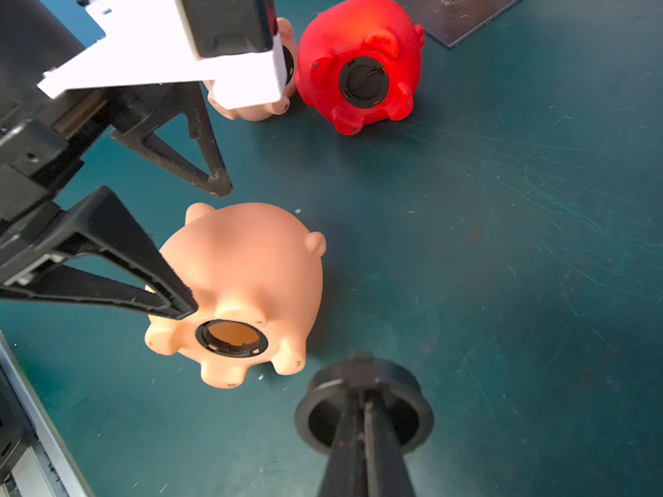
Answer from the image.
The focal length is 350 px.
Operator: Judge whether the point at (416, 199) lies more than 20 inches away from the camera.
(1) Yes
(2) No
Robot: (2) No
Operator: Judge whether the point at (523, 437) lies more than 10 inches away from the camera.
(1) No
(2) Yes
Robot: (1) No
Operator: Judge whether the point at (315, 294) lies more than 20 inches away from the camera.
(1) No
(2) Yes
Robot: (1) No
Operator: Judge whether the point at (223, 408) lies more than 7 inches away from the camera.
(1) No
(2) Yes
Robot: (2) Yes
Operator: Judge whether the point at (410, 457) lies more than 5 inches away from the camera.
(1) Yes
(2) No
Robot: (1) Yes
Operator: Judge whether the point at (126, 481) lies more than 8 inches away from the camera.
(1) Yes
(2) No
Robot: (1) Yes
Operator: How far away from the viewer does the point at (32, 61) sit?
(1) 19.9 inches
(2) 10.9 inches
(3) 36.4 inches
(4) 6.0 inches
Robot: (4) 6.0 inches
